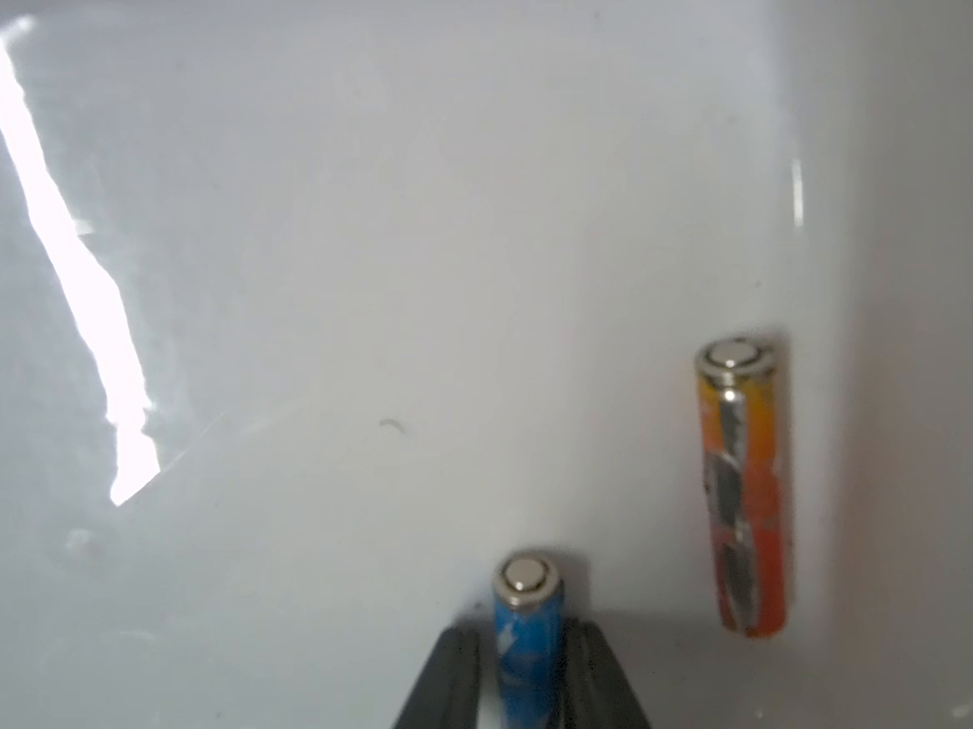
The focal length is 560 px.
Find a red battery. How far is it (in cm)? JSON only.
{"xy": [737, 363], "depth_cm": 7.7}
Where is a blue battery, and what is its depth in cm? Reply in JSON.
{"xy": [525, 579], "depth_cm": 8.4}
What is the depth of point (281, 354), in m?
0.08
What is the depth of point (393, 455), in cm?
8.4
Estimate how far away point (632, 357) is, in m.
0.08
